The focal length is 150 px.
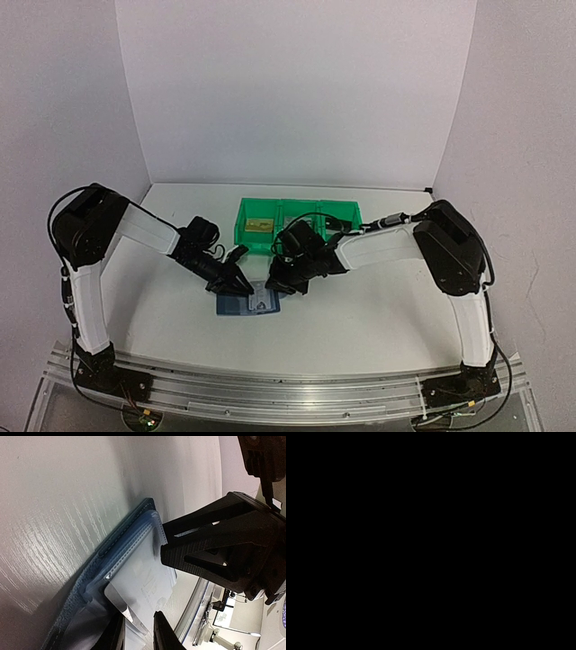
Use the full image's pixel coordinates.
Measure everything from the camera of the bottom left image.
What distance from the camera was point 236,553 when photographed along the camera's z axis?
9.7cm

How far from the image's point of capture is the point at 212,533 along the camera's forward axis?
0.087 meters

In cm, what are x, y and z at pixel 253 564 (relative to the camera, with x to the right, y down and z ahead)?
(8.3, 1.7, 8.8)

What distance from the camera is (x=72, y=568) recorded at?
67 millimetres

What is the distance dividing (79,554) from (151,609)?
78 mm

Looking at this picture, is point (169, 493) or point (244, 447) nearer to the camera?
point (244, 447)

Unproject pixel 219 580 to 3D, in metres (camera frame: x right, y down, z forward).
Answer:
(0.062, 0.030, 0.102)

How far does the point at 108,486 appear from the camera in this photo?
0.254 ft

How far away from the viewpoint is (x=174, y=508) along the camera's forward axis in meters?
0.153

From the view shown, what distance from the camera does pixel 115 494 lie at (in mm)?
83

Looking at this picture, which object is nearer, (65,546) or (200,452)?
(65,546)

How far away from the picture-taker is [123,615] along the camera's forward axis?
3.42 inches

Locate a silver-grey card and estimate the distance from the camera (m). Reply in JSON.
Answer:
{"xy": [139, 585], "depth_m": 0.094}

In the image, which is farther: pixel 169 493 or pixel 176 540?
pixel 169 493

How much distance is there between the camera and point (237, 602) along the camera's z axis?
4.100 metres

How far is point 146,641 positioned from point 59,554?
0.147 metres

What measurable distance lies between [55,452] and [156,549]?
0.085 m

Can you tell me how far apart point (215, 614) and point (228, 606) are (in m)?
0.522
